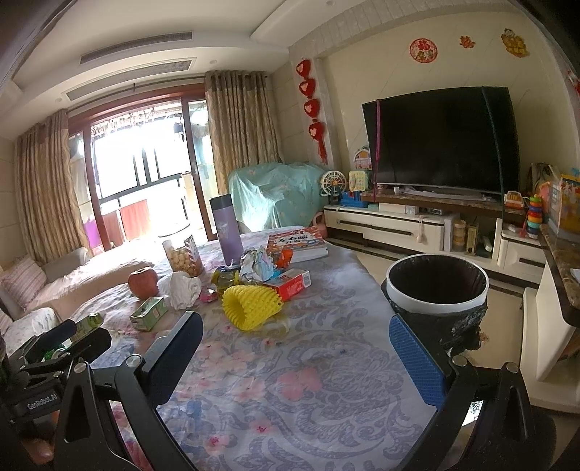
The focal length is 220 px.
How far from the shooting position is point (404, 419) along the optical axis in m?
0.152

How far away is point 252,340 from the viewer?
1.016ft

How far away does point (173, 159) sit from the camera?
2940mm

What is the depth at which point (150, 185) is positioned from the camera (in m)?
2.824

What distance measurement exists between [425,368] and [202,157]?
280.5 cm

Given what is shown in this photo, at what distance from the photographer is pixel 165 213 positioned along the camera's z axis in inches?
123.17

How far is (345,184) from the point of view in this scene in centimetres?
194.5

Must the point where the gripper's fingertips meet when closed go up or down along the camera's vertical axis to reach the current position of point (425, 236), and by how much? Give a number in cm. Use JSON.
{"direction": "up", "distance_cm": 12.4}

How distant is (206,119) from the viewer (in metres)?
2.338

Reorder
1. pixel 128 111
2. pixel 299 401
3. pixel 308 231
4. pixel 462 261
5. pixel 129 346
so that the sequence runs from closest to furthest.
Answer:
pixel 299 401
pixel 129 346
pixel 462 261
pixel 308 231
pixel 128 111

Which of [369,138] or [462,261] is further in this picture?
[369,138]

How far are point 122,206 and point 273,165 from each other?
2.365 metres

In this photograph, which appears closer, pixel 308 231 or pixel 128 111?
pixel 308 231

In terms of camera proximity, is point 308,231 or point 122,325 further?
point 308,231

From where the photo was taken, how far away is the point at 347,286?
40.1 centimetres

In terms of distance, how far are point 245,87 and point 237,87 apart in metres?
0.107

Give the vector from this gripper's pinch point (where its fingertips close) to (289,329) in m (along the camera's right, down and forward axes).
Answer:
(-0.008, 0.083, 0.191)

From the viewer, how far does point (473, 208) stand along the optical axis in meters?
0.969

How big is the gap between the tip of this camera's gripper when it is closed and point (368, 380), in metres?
0.160

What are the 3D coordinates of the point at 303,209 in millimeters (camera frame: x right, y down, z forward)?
(78, -347, 1955)

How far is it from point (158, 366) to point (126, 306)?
55.7 cm

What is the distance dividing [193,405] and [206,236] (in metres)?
2.611

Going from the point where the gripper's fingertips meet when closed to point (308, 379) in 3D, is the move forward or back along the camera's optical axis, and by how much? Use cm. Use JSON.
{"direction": "forward", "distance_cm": 10.3}

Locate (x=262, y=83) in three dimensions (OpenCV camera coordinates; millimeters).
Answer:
(-400, -2117, 2269)

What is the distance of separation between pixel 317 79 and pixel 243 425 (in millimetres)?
2465

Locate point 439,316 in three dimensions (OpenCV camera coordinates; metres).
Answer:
(0.201, 0.092, 0.254)

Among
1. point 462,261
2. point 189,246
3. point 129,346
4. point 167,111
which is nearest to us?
point 129,346
